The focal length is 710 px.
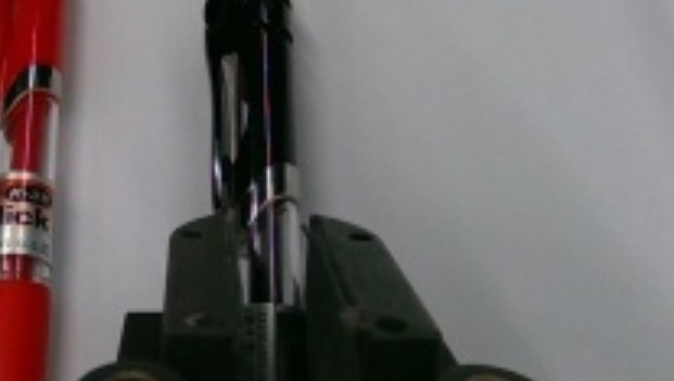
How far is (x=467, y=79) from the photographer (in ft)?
0.48

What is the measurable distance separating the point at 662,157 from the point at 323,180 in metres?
0.06

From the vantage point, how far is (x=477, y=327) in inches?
4.88

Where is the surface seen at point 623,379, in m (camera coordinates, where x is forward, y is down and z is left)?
(0.123, 0.031, -0.045)

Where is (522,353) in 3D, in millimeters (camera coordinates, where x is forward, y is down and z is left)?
(123, 27, -30)

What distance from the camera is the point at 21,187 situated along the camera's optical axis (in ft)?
0.37

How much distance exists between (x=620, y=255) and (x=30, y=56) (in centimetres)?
11.2

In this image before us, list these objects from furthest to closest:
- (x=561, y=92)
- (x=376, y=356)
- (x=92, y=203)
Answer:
(x=561, y=92) > (x=92, y=203) > (x=376, y=356)

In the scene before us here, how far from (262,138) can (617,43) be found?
8.9cm

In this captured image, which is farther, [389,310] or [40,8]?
[40,8]

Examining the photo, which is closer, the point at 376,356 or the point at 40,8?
the point at 376,356

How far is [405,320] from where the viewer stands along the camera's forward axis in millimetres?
72

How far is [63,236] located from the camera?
0.12 m

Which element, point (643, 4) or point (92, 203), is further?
point (643, 4)

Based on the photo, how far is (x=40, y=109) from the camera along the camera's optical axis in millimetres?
123

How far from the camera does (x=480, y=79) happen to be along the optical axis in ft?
0.48

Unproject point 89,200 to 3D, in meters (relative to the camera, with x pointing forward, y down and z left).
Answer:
(0.125, 0.002, 0.045)

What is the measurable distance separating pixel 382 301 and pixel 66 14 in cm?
10.0

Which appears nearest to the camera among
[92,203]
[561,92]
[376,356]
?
[376,356]

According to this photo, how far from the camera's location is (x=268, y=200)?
95 millimetres

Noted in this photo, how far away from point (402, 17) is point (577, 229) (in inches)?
2.14

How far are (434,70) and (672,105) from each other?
45 millimetres

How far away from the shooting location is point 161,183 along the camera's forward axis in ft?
0.42
